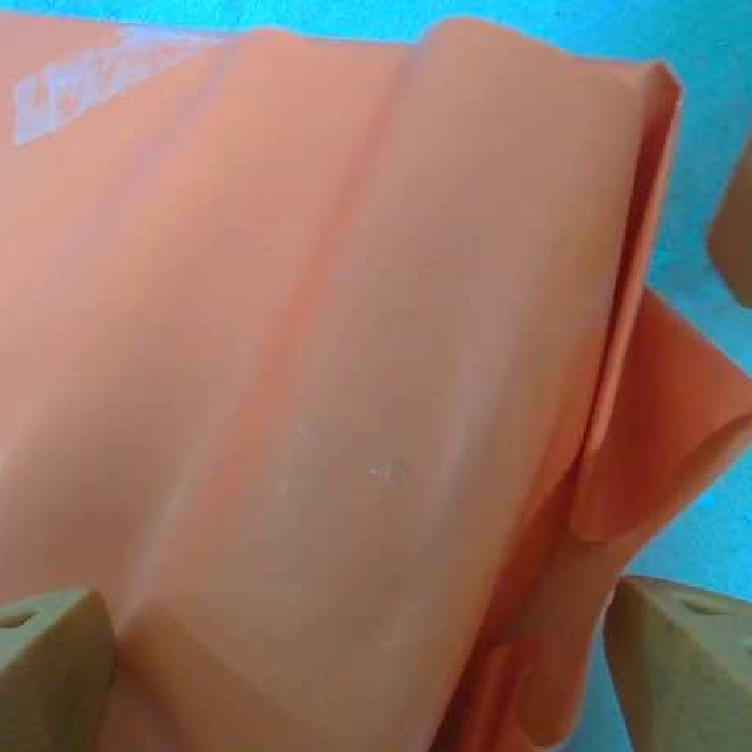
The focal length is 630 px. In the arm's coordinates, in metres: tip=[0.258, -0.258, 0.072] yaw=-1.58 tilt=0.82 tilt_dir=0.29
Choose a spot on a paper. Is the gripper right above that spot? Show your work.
Paper: at (242, 368)
Where the gripper would land: (352, 609)
Offset right in the picture: about -0.020 m
Offset up in the picture: about 0.040 m
Picture right, in the arm's axes = (cos(yaw), sin(yaw)) = (cos(-1.58), sin(-1.58)) = (-0.009, -1.000)
Picture up, in the arm's axes = (-sin(yaw), cos(yaw)) = (1.000, -0.009)
Move = offset right * picture right + offset up * picture up = -0.020 * (-0.009, -1.000) + 0.040 * (1.000, -0.009) = (0.040, 0.020) m
Target = tip + move = (0.258, -0.258) + (0.040, 0.020) = (0.298, -0.238) m
Distance to move = sqrt(0.040^2 + 0.020^2) = 0.045 m
Lined up (within 0.02 m)? 0.045 >= 0.02, so no
